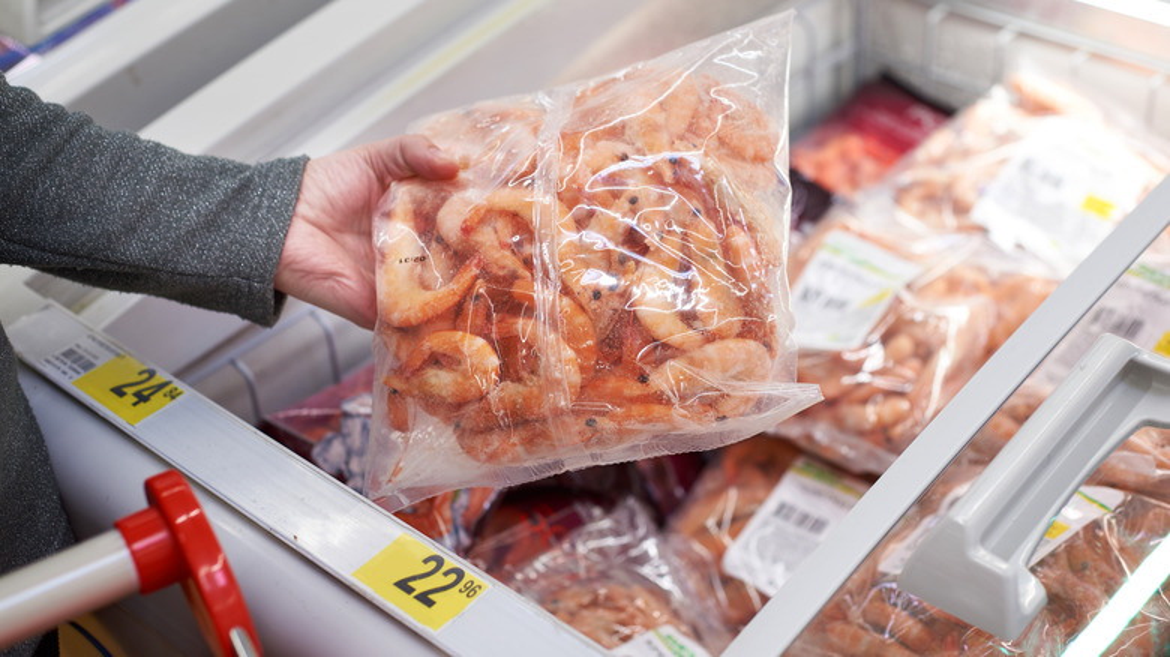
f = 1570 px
In reality, the clear plastic bag seen at (591, 275) is 25.9 centimeters wide.
From one end to the other, the clear plastic bag seen at (591, 275) is roughly 36.4 centimeters.
The camera sees the yellow price tag seen at (420, 582) at a depth of 84.6 centimeters.
